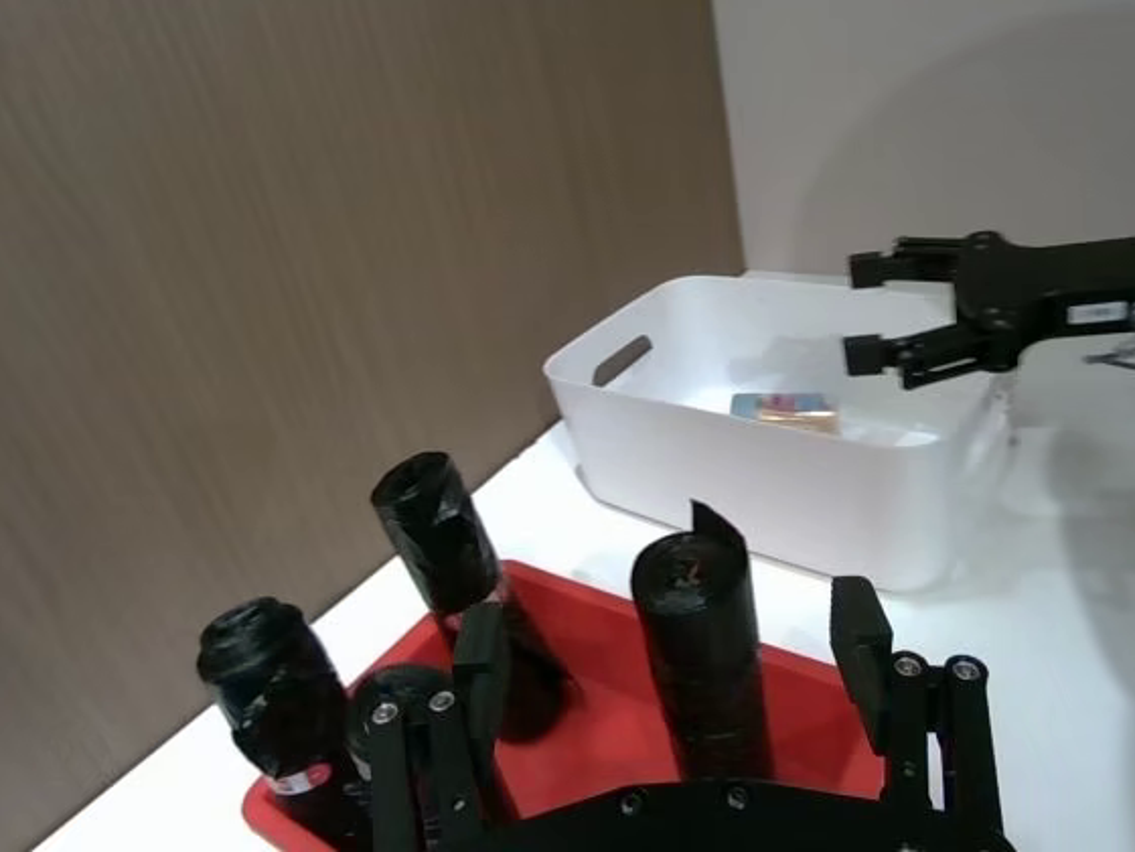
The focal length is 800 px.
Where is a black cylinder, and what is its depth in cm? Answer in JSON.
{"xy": [694, 593], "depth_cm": 27.5}
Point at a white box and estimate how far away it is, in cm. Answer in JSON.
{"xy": [868, 502], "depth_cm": 44.9}
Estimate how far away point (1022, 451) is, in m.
0.579
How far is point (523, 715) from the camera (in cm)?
41.2
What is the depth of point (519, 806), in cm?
39.1
